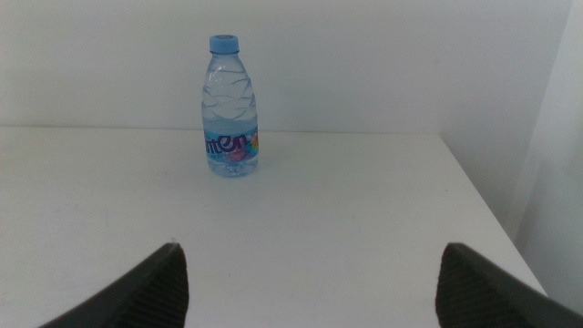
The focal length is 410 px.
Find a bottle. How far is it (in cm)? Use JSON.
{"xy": [230, 113], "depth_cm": 48.2}
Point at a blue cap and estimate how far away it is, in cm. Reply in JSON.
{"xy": [223, 42], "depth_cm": 46.0}
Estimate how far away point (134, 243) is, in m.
0.402
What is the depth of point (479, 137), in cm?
65.6
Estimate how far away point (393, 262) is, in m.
0.383
